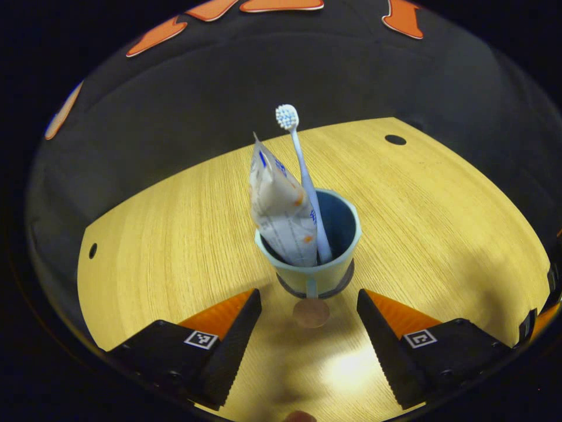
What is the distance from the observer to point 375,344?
83mm

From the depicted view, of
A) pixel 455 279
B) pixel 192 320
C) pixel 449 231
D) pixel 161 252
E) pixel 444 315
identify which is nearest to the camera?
pixel 192 320

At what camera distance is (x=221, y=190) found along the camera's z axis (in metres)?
0.399

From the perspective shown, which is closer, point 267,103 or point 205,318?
point 205,318

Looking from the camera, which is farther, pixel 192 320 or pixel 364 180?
pixel 364 180

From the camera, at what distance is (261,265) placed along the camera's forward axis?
0.284m

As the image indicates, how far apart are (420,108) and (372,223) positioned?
17.36 inches

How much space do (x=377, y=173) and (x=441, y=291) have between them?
30.4 cm

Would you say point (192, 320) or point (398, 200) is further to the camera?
point (398, 200)

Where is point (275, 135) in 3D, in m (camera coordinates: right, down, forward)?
(-0.016, -0.181, 0.369)

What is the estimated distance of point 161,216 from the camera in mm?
395

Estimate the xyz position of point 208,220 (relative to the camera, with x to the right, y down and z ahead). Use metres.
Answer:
(-0.151, 0.021, 0.367)

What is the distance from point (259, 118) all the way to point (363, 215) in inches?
11.31

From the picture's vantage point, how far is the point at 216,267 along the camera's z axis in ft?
0.961

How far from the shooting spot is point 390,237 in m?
0.269

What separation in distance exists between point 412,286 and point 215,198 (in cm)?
41.8

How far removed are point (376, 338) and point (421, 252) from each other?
22.8 cm

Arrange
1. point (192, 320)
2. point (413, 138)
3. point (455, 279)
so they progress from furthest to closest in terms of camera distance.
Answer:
1. point (413, 138)
2. point (455, 279)
3. point (192, 320)

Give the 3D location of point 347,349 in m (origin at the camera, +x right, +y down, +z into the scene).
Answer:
(0.080, 0.208, 0.170)

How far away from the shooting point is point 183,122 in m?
0.278

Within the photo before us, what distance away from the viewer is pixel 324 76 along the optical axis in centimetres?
26.4

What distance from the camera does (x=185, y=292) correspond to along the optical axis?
0.878 feet

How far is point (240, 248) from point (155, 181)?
276mm
